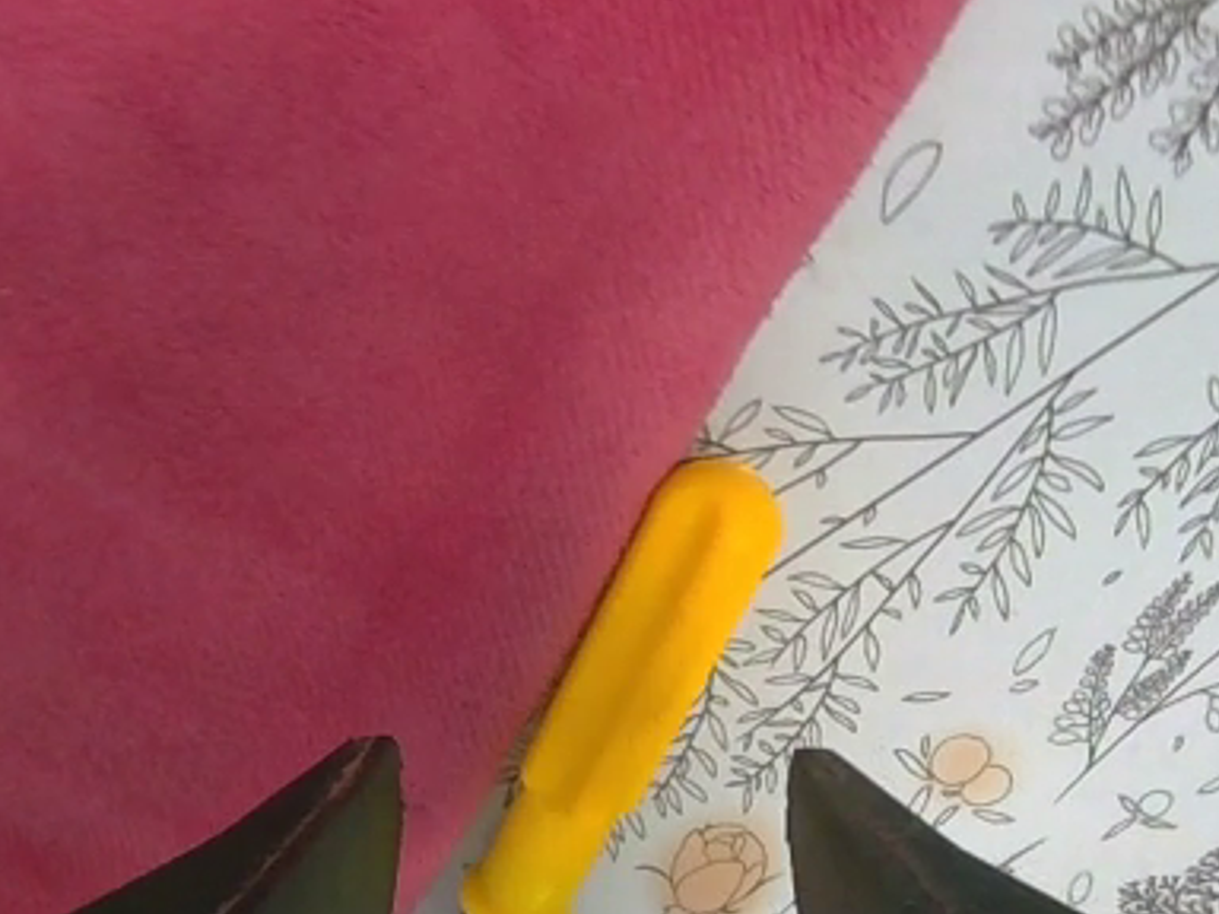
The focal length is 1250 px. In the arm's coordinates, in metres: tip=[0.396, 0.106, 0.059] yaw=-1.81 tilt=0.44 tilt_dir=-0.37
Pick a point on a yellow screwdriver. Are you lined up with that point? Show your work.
Yellow screwdriver: pixel (703, 547)
Spot straight below the gripper: (581, 660)
Offset right in the picture ≈ 0.016 m
Offset up in the picture ≈ 0.017 m
Picture right, in the arm's axes = (cos(yaw), sin(yaw)) = (cos(-1.81), sin(-1.81)) = (-0.237, -0.972)
Picture up, in the arm's axes = (-sin(yaw), cos(yaw)) = (0.972, -0.237)
Move = offset right × picture right + offset up × picture up = 0.016 × (-0.237, -0.972) + 0.017 × (0.972, -0.237) = (0.013, -0.020) m
Goal = tip + move = (0.396, 0.106) + (0.013, -0.020) = (0.409, 0.086) m
Length of the move = √(0.013² + (-0.020)²) = 0.024 m
Lined up (within 0.02 m)? 0.024 ≥ 0.02, so no
